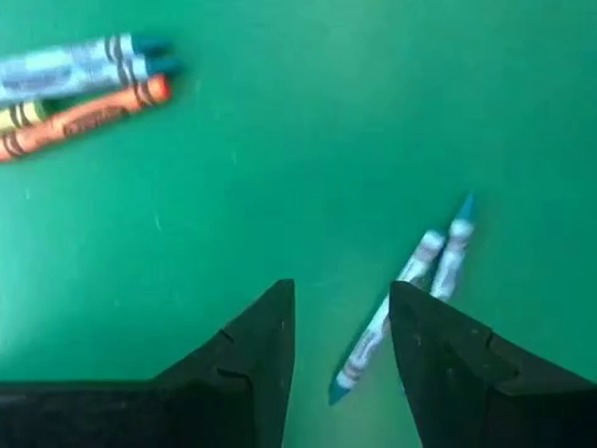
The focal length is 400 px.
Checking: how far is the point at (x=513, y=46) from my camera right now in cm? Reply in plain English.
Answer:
Around 15.1 cm.
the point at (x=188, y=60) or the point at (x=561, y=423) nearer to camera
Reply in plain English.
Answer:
The point at (x=561, y=423) is nearer.
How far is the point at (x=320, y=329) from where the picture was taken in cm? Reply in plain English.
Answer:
Around 17.8 cm.
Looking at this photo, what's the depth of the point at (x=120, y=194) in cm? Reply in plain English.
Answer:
Approximately 17.3 cm.
